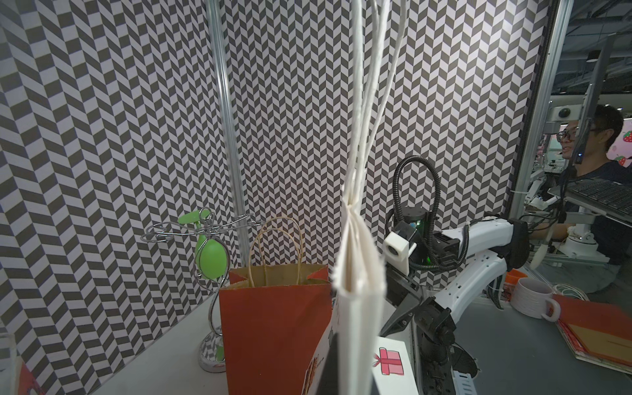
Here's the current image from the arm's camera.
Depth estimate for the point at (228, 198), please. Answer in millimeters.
I'd say 867 mm.
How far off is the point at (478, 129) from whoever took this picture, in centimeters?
Around 66.6 cm.
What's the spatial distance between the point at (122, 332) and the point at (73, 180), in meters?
roughly 0.348 m
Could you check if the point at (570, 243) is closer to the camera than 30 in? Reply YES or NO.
NO.
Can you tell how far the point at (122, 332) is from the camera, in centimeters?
The point at (122, 332) sits about 53.6 cm away.
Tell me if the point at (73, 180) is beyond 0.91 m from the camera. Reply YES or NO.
NO.
